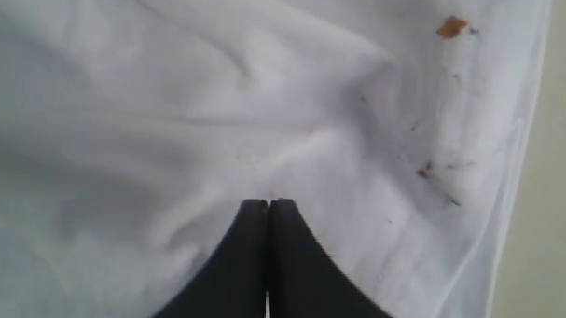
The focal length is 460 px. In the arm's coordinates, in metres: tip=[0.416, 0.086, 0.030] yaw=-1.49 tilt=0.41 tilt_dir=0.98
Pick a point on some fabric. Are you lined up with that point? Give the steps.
Fabric: at (185, 59)
Where the gripper would land: (314, 173)
Offset right in the picture: about -0.057 m
Offset up in the picture: about 0.044 m
Picture right, in the arm's axes = (cos(yaw), sin(yaw)) = (cos(-1.49), sin(-1.49)) = (0.081, -0.997)
Picture up, in the arm's axes = (-sin(yaw), cos(yaw)) = (0.997, 0.081)
Move = offset right * picture right + offset up * picture up = -0.057 * (0.081, -0.997) + 0.044 * (0.997, 0.081) = (0.039, 0.060) m
New position = tip + move = (0.416, 0.086) + (0.039, 0.060) = (0.455, 0.146) m
Length of the move = sqrt(0.039^2 + 0.060^2) = 0.072 m
Lined up (within 0.02 m)? 0.072 >= 0.02, so no
